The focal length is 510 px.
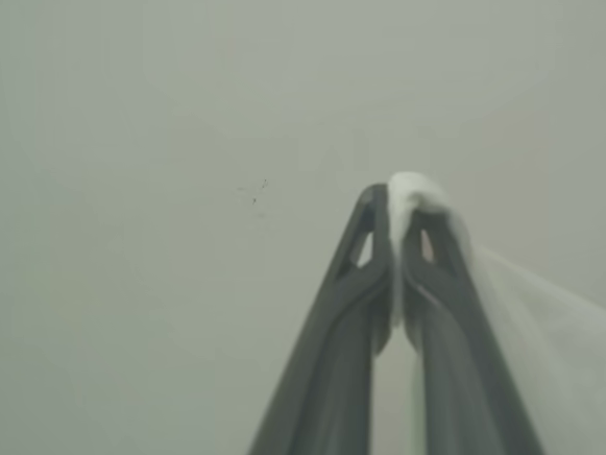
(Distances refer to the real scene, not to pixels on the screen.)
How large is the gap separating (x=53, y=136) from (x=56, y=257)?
0.323ft

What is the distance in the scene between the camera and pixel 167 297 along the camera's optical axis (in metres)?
0.464

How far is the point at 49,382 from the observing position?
1.588ft

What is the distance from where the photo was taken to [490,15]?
39.0 centimetres

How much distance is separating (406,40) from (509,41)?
3.48 inches

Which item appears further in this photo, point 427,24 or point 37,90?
point 37,90

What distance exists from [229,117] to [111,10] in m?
0.128

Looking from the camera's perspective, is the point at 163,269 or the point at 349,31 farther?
the point at 163,269

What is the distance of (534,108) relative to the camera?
40.5 centimetres

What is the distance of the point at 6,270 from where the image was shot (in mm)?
476

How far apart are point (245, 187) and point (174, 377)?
16.9 centimetres

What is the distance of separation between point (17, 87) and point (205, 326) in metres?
0.247

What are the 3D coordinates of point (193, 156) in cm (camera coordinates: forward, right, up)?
(44.4, -8.7, 6.0)

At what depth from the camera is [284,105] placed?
1.411 feet

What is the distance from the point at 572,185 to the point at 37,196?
448 millimetres

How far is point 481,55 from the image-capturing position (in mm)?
399

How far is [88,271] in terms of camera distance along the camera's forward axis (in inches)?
18.38

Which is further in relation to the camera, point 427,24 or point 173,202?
point 173,202

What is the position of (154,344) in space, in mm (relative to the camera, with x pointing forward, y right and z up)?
(469, -117, -95)

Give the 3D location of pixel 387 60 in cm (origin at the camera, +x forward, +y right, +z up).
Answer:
(41.0, 6.9, 13.9)

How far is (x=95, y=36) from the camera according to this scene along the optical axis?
1.438 ft
